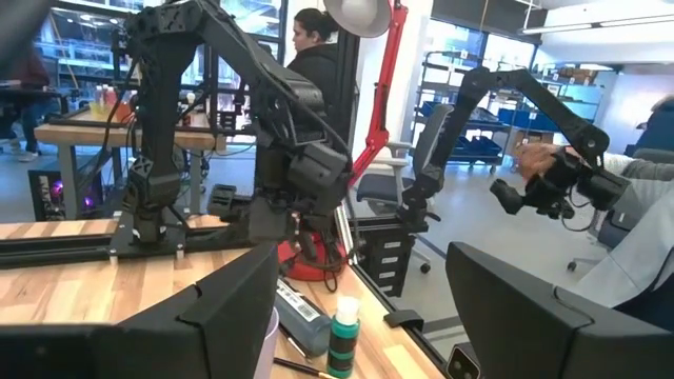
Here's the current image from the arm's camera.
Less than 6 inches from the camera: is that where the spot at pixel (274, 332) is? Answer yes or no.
no
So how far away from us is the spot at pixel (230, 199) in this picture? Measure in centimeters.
50.2 centimeters
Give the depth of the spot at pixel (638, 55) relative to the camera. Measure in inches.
172.1 inches
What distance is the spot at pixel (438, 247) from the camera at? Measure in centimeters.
272.7 centimeters
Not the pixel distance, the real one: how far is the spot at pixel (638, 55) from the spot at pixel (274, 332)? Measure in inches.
235.2 inches
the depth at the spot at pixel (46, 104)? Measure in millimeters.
3255 millimeters
